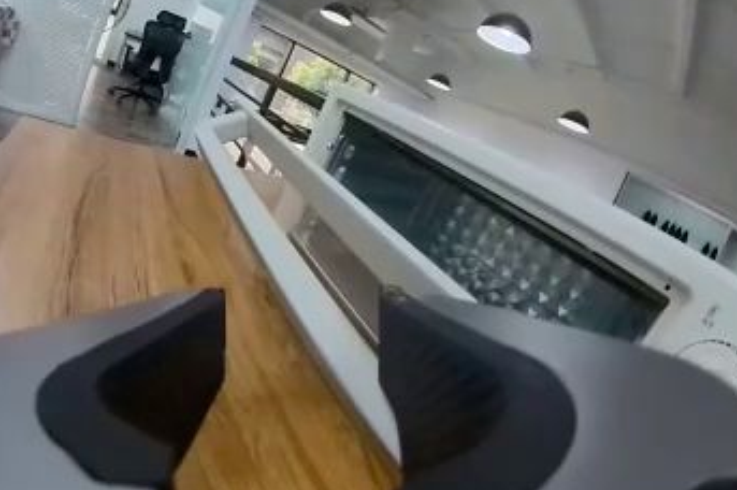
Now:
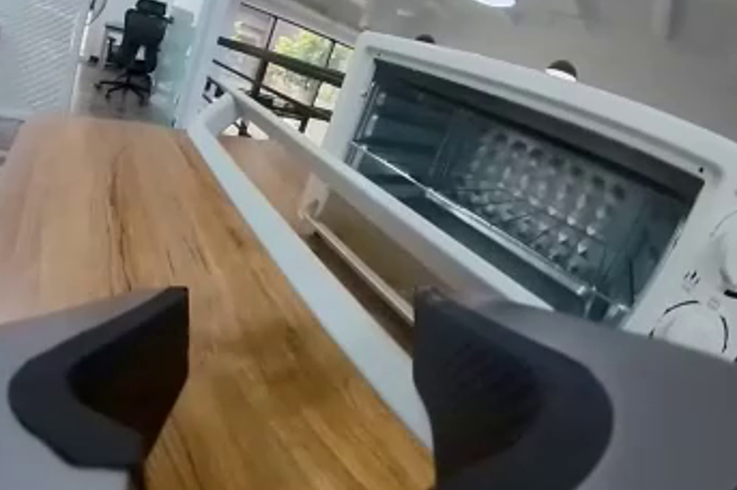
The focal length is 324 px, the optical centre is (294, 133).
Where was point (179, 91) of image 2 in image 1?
[188, 105]
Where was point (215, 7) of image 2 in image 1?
[232, 28]
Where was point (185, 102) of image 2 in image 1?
[193, 117]
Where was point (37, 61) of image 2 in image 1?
[52, 60]
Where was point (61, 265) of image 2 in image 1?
[10, 278]
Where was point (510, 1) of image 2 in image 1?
[526, 47]
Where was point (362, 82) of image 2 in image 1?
[330, 134]
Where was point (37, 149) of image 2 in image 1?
[18, 158]
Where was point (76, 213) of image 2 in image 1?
[37, 229]
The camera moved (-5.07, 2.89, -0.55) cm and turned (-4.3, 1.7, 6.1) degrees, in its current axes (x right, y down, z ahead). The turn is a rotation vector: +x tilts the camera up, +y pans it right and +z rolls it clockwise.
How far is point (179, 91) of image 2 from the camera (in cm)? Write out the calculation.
In image 1: (188, 105)
Lens distortion: small
Without the rotation = (188, 105) rotated by (4.3, -1.7, -6.1) degrees = (173, 92)
Parallax in x = 173 − 179 = -6 px, too small to triangulate
Depth by eye ≈ 278.9 cm
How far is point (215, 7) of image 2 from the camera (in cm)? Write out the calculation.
In image 1: (232, 28)
Lens distortion: small
Without the rotation = (232, 28) rotated by (4.3, -1.7, -6.1) degrees = (208, 8)
Parallax in x = 208 − 215 = -7 px, too small to triangulate
Depth by eye ≈ 257.4 cm
